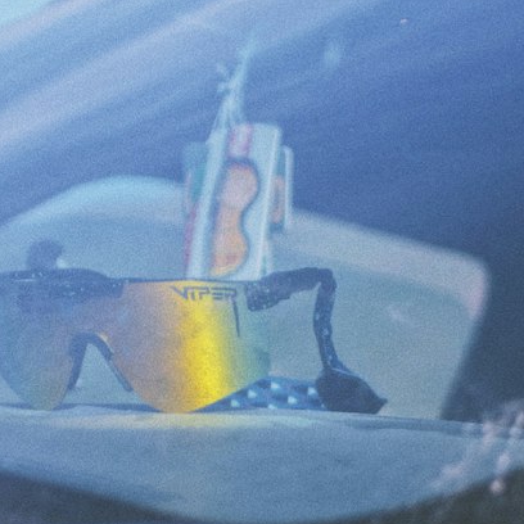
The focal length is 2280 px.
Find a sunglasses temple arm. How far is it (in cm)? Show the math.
Pixel: (334, 369)
Edge pixels: (310, 269), (353, 412)
Apparent size = √((353 − 310)² + (412 − 269)²) = 149 px
Actual size ≈ 6.9 cm
Distance = focal length × actual size / apparent size = 2280 × 6.9 / 149 = 105.6 cm
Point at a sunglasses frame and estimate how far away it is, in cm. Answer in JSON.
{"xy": [254, 298], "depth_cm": 107.1}
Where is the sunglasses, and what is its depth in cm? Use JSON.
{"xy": [154, 333], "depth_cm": 103.8}
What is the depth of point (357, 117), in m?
1.099
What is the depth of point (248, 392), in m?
1.018
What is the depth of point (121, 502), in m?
0.867
